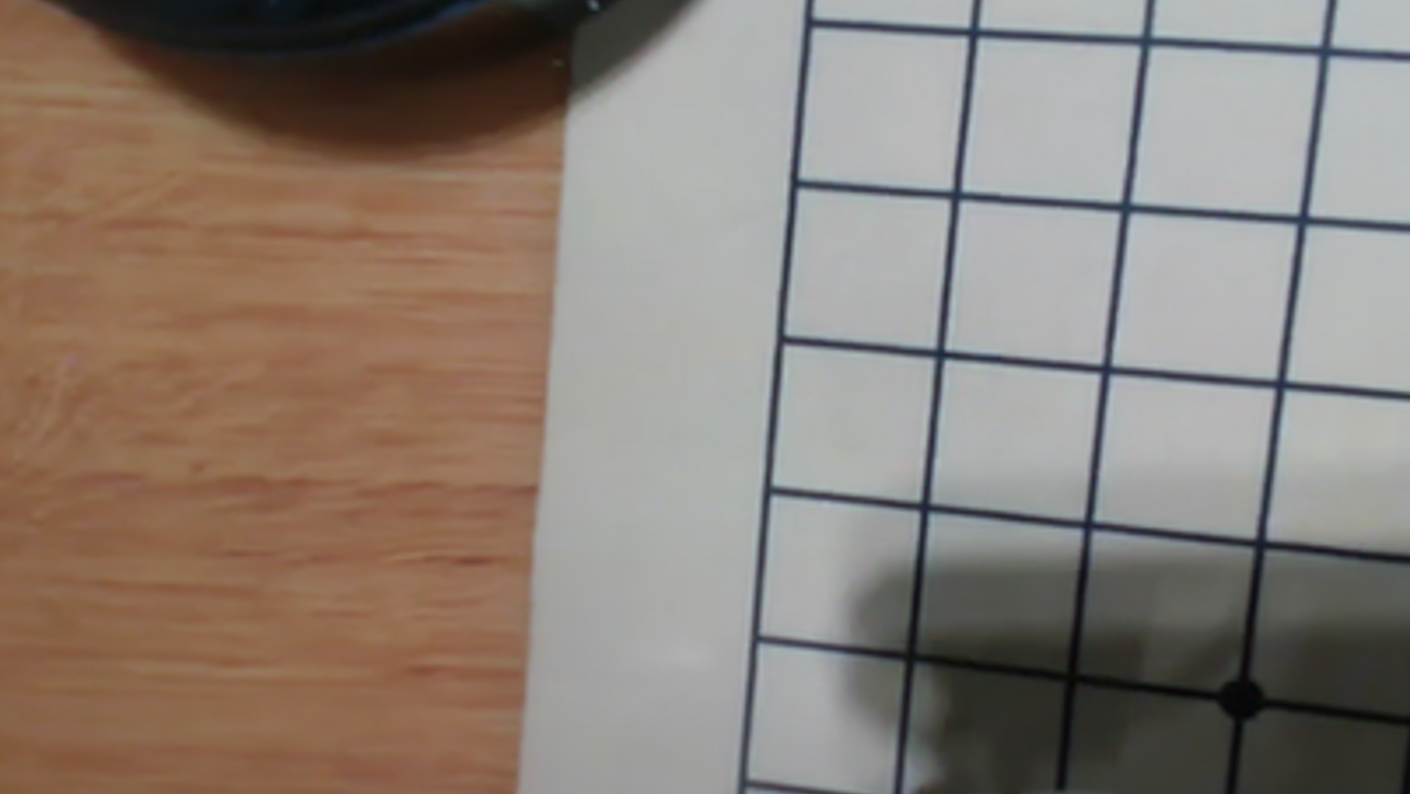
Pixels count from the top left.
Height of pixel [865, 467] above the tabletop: 0 millimetres
